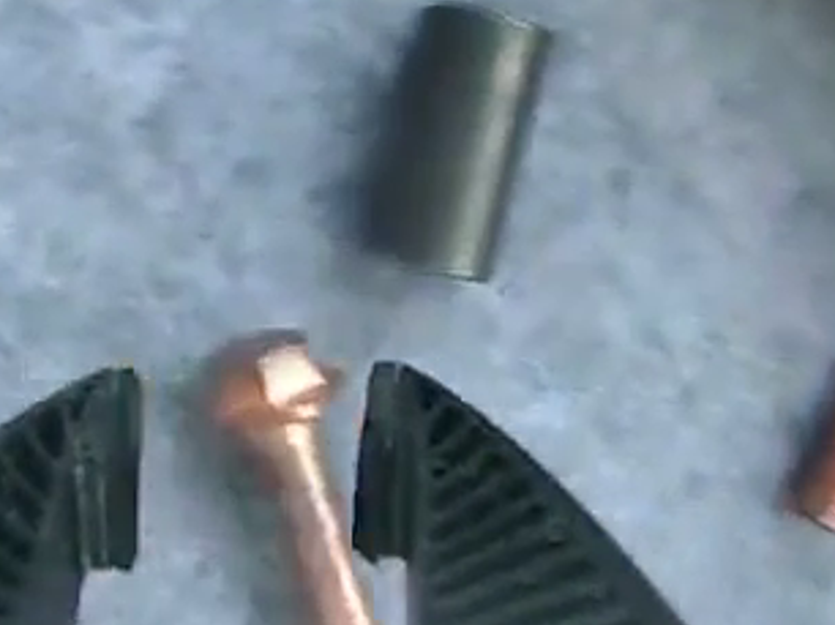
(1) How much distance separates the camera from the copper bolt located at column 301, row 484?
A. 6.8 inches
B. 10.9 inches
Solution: A
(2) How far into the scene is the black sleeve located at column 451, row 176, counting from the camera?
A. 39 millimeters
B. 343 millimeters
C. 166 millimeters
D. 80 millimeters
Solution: C
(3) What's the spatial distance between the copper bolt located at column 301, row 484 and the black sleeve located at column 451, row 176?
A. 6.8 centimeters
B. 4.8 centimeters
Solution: B
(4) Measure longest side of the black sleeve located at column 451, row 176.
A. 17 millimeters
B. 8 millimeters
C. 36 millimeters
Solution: C
